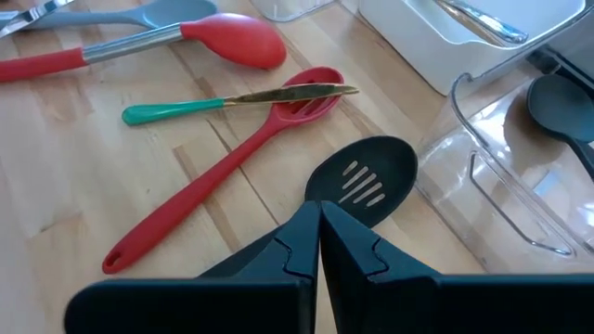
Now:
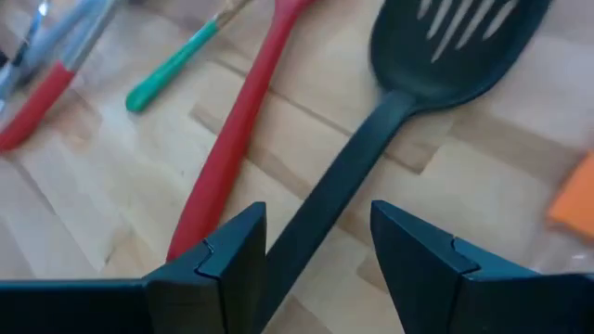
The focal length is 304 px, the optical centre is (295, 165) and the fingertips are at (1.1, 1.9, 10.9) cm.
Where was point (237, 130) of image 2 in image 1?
[207, 184]
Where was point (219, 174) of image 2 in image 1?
[182, 209]
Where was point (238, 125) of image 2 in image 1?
[209, 181]
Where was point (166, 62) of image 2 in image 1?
[173, 104]
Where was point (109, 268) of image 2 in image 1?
[41, 237]
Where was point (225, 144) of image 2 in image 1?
[195, 190]
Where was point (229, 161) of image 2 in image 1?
[192, 203]
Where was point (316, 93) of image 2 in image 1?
[266, 184]
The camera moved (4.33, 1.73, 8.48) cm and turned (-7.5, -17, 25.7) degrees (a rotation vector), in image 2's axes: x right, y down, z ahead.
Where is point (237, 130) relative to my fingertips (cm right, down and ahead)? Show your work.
In image 1: (207, 184)
Lens distortion: small
With the camera's turn undone = (207, 184) rotated by (7.5, 17, -25.7) degrees = (304, 160)
Disparity in x = 304 - 237 = 67 px
Pixels from centre = 304 - 295 = 9 px
Depth = (focal length * move right - pixels from centre * move ahead) / disparity = (304 * 4.33 - 9 * 8.48) / 67 = (1316.32 - 76.32) / 67 = 1240 / 67 = 18.5 cm
Right of the camera = (x - centre x) * depth / focal length = (237 - 295) * 18.5 / 304 = -3.5 cm
Down from the camera = (y - centre y) * depth / focal length = (130 - 165) * 18.5 / 304 = -2.1 cm
Offset = (right, down, depth) - fingertips = (-3.5, -2.1, 18.5) - (1.1, 1.9, 10.9) = (-4.6, -4.0, 7.6) cm
Would the fingertips close on that exact spot? no
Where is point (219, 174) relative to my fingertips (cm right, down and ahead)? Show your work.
In image 1: (182, 209)
Lens distortion: small
With the camera's turn undone = (182, 209) rotated by (7.5, 17, -25.7) degrees = (295, 191)
Disparity in x = 295 - 219 = 76 px
Pixels from centre = 295 - 295 = 0 px
Depth = (focal length * move right - pixels from centre * move ahead) / disparity = (304 * 4.33 - 0 * 8.48) / 76 = (1316.32 - 0) / 76 = 1316.32 / 76 = 17.3 cm
Right of the camera = (x - centre x) * depth / focal length = (219 - 295) * 17.3 / 304 = -4.3 cm
Down from the camera = (y - centre y) * depth / focal length = (174 - 165) * 17.3 / 304 = 0.5 cm
Offset = (right, down, depth) - fingertips = (-4.3, 0.5, 17.3) - (1.1, 1.9, 10.9) = (-5.4, -1.4, 6.4) cm
Would the fingertips close on that exact spot? no
